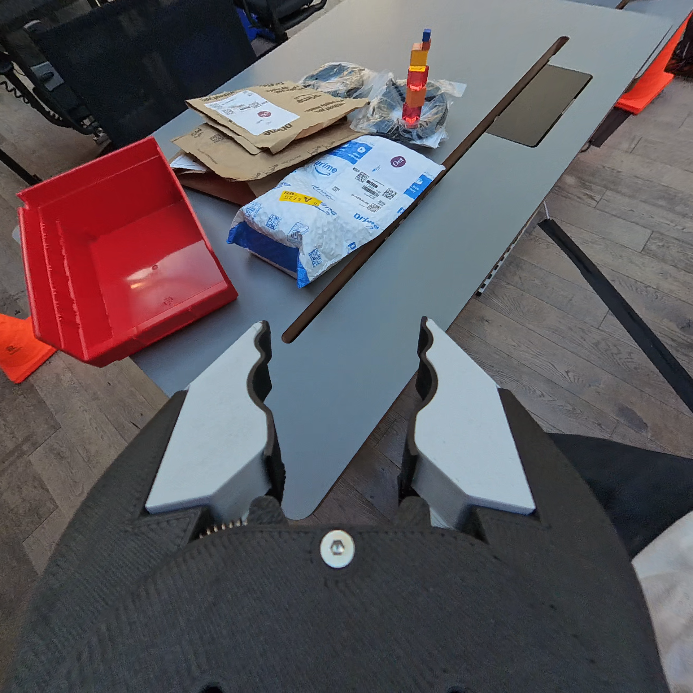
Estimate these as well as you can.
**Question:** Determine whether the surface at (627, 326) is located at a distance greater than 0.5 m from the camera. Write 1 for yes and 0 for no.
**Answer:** 1

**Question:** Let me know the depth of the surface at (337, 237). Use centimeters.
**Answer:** Around 39.3 cm.

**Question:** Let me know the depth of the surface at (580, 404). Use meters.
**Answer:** The surface at (580, 404) sits about 1.146 m away.

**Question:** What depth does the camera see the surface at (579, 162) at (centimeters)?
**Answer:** I'd say 165.1 cm.

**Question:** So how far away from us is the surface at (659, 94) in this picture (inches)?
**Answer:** I'd say 70.9 in.

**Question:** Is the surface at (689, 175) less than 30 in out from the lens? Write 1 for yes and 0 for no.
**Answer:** 0

